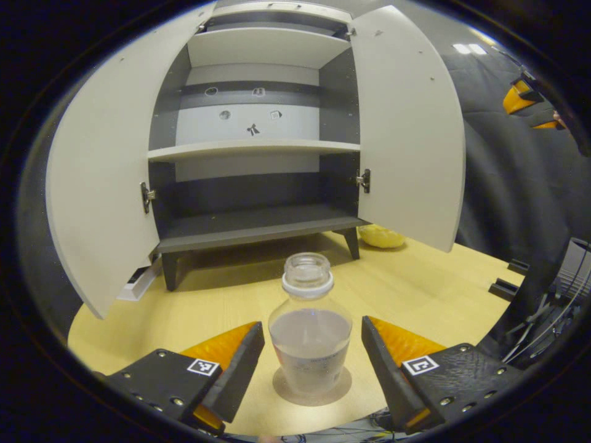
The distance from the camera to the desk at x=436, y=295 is 29.6 cm.
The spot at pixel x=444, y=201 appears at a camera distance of 23.8 cm.
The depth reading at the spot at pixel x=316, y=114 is 65.2 cm.
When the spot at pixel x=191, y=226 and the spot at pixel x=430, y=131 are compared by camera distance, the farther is the spot at pixel x=191, y=226.
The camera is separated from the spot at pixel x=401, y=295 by 31.8 cm.
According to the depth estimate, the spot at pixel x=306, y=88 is 59.9 cm from the camera.
